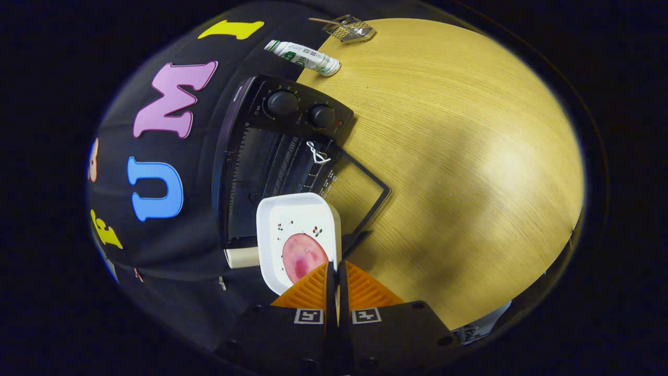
I'd like the distance from the camera to the white dish near (297,237). (Unit: millimeters) Just the number.

196

the camera and the wooden table near (458,157) less than 100mm apart?

No.

Can you tell how far point (421,152) is from the camera? (Unit: millimeters) Just the number.

208

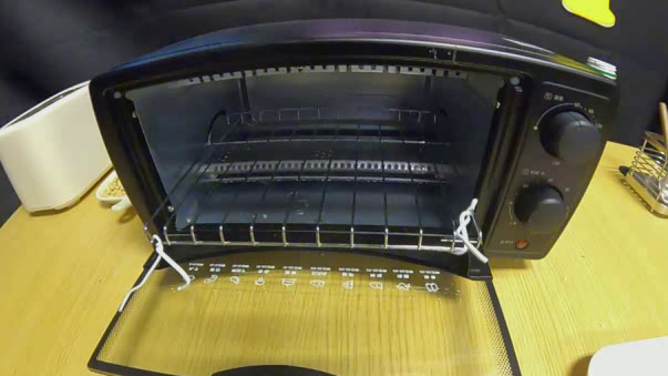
I'd like the distance from the camera to the white square plate near (656,367). (Unit: millimeters) Just the number.

167

the camera and point (275,244) less than 400mm apart?

Yes.

Can you tell how far point (175,295) is from the camera? (Unit: millimeters) Just the number.

264

